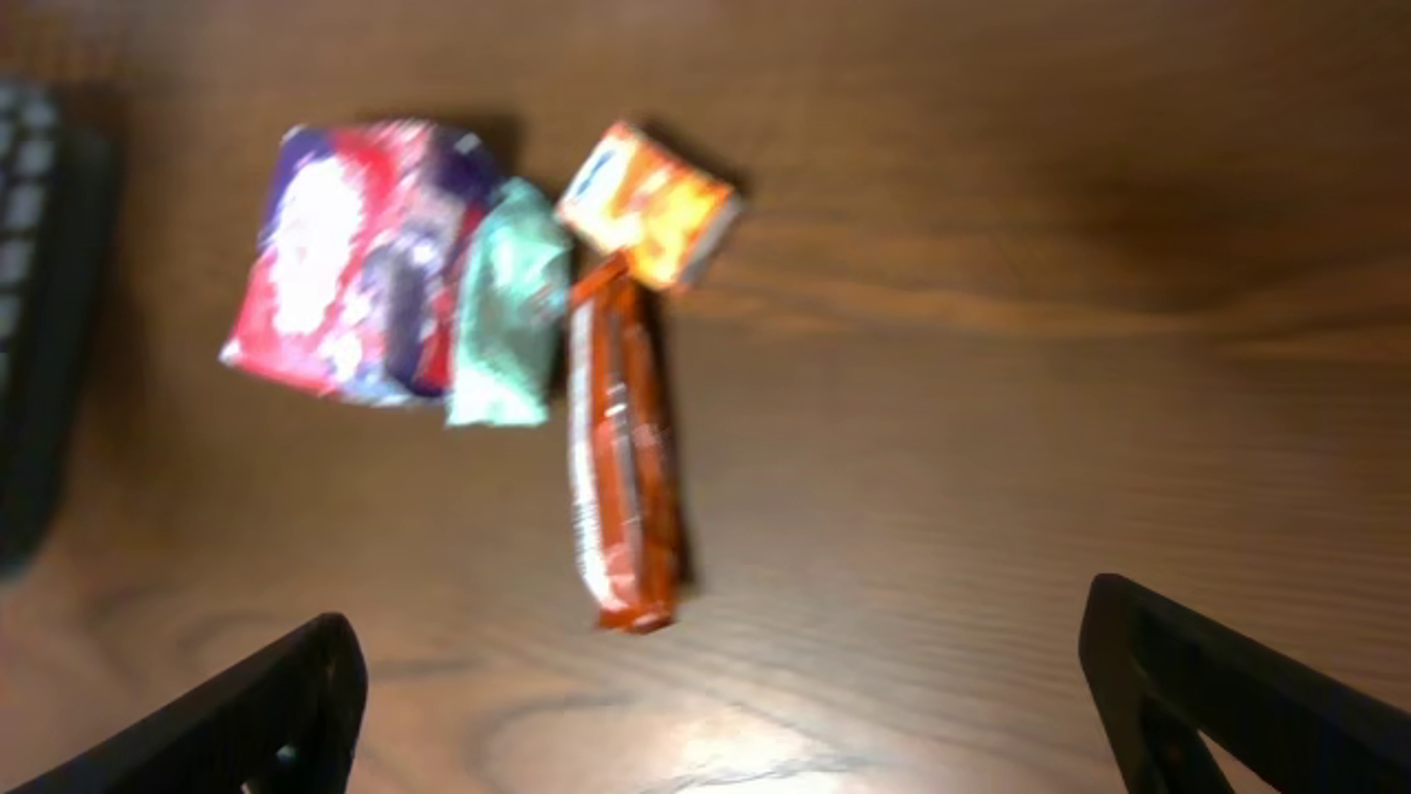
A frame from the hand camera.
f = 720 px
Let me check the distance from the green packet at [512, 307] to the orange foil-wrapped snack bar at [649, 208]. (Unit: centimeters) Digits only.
8.3
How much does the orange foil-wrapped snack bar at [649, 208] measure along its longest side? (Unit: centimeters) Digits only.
7.3
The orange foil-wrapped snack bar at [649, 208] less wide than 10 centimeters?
yes
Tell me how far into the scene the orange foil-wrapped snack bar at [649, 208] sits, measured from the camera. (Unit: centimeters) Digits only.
32.4
